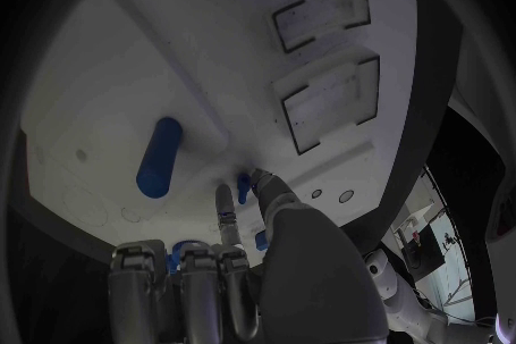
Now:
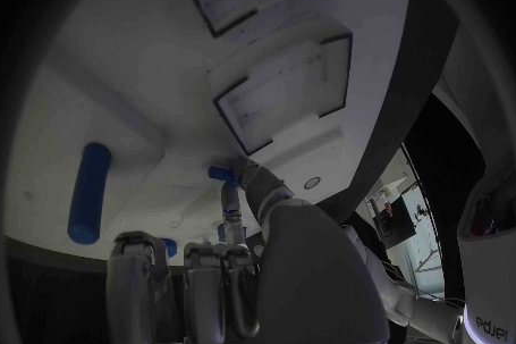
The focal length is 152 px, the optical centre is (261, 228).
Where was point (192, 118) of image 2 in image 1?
[253, 120]
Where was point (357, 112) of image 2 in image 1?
[385, 127]
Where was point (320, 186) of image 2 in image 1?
[353, 201]
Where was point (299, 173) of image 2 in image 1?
[335, 183]
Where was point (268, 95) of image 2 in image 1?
[314, 108]
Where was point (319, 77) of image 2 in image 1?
[353, 94]
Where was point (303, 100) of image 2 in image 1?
[342, 112]
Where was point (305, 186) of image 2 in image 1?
[340, 199]
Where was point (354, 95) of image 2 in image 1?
[381, 110]
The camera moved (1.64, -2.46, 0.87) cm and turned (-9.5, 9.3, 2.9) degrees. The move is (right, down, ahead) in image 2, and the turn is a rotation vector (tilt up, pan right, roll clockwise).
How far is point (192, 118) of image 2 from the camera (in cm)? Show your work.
Match in image 1: (253, 120)
Lens distortion: too large to triangulate
Depth ≈ 7.5 cm
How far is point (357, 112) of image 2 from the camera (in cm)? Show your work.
Match in image 1: (385, 127)
Lens distortion: too large to triangulate
Depth ≈ 10.5 cm
